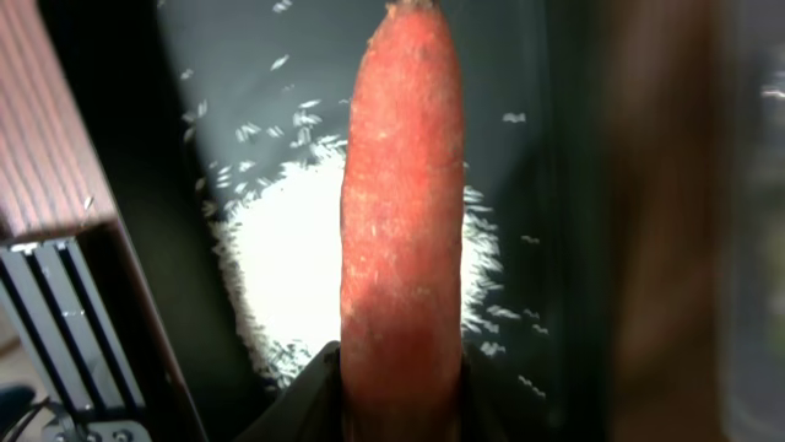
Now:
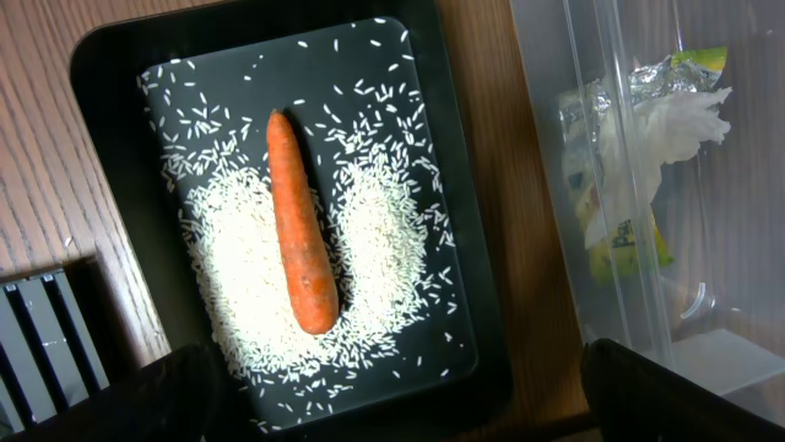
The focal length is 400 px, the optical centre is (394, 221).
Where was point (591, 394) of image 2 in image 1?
on the gripper
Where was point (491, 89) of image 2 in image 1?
[662, 36]
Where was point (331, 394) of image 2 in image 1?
hidden
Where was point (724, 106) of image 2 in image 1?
out of view
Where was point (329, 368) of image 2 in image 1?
hidden
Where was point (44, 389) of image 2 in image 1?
[68, 358]
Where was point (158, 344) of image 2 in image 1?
hidden
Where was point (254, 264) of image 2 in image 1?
[285, 258]
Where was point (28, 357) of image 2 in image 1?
[51, 324]
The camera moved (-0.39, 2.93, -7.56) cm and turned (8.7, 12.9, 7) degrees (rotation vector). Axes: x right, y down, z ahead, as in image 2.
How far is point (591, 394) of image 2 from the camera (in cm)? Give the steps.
Same point in image 1: it moves with the camera, so can't triangulate
Estimated depth ~ 9.0 cm
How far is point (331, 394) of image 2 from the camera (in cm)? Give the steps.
Same point in image 1: hidden, so can't triangulate
Estimated depth ~ 27.5 cm
